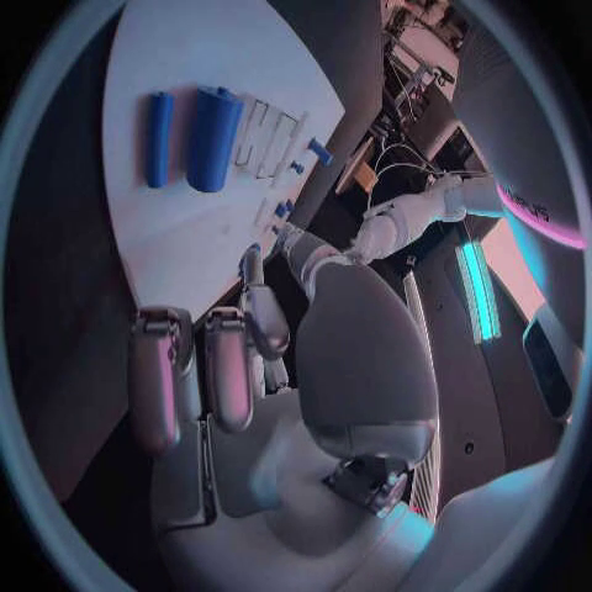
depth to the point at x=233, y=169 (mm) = 158
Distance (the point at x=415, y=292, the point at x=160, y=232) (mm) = 2919
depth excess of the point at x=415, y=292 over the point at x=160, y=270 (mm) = 2052
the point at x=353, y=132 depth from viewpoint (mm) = 406
